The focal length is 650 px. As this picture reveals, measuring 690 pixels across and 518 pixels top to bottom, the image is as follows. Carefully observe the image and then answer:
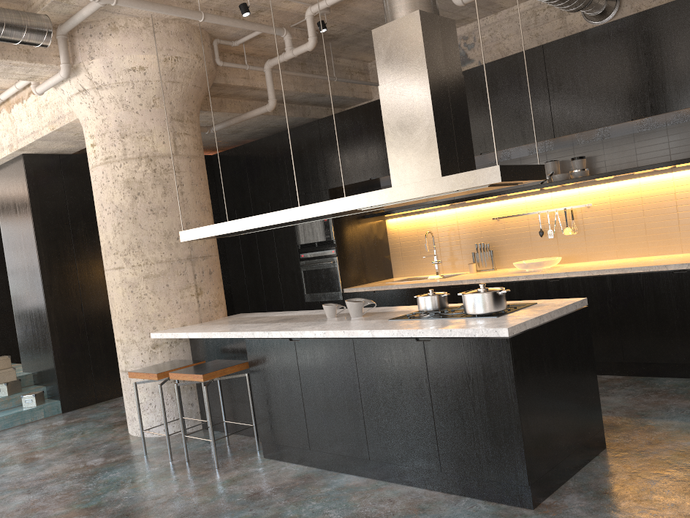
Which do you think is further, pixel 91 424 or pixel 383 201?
pixel 91 424

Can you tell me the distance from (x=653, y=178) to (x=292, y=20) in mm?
3884

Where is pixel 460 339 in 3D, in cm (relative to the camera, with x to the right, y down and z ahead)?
(62, 43, 349)

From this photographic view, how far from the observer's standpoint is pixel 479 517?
10.9 feet

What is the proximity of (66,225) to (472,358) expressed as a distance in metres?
5.92

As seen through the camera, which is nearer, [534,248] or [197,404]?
[197,404]

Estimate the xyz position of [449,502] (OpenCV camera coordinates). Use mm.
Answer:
(578, 1340, 3565)

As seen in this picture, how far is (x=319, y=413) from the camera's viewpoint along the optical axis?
14.2 ft

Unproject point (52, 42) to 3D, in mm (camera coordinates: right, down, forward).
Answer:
(-2475, -1832, 5498)

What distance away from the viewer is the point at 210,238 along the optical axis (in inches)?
228

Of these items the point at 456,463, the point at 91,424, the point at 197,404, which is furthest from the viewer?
the point at 91,424

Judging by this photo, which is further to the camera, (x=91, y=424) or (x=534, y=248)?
(x=534, y=248)

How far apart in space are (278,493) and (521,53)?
4.38 m

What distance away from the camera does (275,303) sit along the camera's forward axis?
874 centimetres

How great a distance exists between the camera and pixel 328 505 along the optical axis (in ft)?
12.3

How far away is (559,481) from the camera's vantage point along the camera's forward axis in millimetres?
3554

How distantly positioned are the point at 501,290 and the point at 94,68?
399cm

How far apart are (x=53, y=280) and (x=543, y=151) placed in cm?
573

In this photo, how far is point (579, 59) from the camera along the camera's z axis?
5.63 m

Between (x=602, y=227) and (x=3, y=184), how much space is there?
6.95 metres

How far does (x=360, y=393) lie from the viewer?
404 cm

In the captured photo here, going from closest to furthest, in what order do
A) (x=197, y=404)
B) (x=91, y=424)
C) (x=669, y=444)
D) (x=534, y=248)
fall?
1. (x=669, y=444)
2. (x=197, y=404)
3. (x=91, y=424)
4. (x=534, y=248)

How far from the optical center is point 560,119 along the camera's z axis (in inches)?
228
